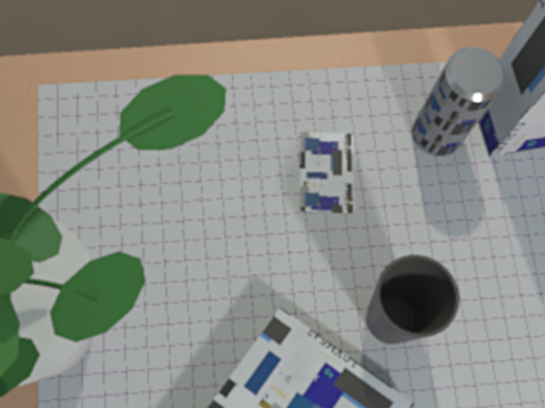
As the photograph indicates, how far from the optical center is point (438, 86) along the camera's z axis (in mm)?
703

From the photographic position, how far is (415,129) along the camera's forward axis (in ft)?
2.58

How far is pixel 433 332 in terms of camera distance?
631 mm

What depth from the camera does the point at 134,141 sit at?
0.46 meters

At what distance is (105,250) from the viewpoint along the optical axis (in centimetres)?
74.3

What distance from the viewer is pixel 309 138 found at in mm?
793

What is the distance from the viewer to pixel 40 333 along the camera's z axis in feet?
1.94

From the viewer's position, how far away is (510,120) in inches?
28.97

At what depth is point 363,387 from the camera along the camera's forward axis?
2.247 feet
